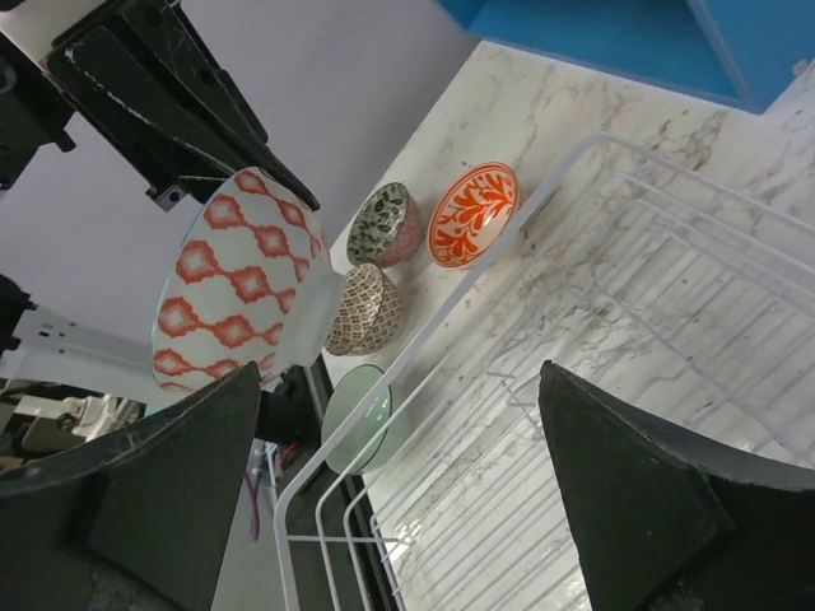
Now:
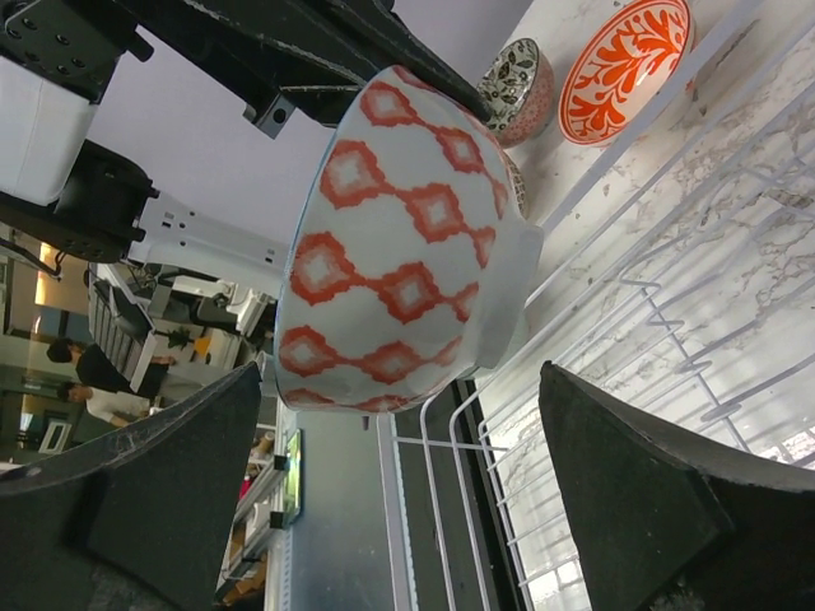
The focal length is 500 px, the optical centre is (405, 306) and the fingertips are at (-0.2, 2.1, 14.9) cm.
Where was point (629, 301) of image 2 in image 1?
[493, 392]
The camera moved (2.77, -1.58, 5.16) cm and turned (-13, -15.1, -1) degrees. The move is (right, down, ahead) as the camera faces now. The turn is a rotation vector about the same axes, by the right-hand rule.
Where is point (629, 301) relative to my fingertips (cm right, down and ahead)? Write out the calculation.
In image 1: (493, 392)
Lens distortion: small
With the camera's turn undone = (493, 392) rotated by (13, 15.1, 1) degrees = (636, 282)
Shift in y = 282 - 301 = -19 px
Pixels from centre = 282 - 306 = -24 px
Depth = (focal length · move down - pixels from centre · move ahead) / shift = (500 · (-1.58) - (-24) · 5.16) / (-19) = (-790 - (-123.84)) / (-19) = -666.16 / (-19) = 35.1 cm
Right of the camera ≈ 15.9 cm
Down from the camera ≈ -0.4 cm
Offset = (right, down, depth) - fingertips = (15.9, -0.4, 35.1) - (-0.2, 2.1, 14.9) = (16.1, -2.5, 20.2) cm
Between the fingers? no
